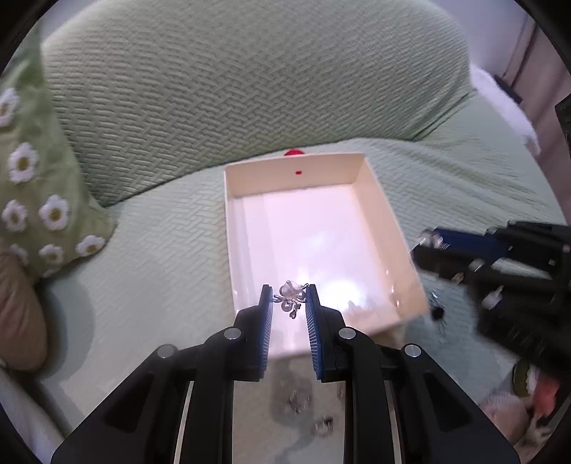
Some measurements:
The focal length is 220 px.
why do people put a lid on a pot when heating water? The lid traps heat and steam, so the water boils faster and uses less energy.
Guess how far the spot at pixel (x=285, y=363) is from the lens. 18.9 cm
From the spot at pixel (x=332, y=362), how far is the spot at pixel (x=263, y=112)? 29.8 cm
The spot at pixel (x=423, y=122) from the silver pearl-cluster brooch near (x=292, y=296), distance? 42.6 cm
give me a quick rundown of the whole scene A shallow open box, white inside with cream sides, sits on pale grey-green fabric with a padded, textured back behind it. Black gripper fingers come in from the bottom near a small shiny silvery piece, and more small shiny pieces lie outside the box. A second black gripper, blurred, reaches in from the right, and there's a green daisy-print cushion on the left.
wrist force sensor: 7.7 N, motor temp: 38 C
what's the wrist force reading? 7.7 N
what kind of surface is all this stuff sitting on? It's on a pale grey-green fabric surface that looks like a sofa or bed.
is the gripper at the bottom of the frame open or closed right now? It's partly closed, with the two black fingertips close together but a narrow gap still between them.
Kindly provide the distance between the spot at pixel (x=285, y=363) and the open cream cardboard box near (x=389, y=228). 17.6 cm
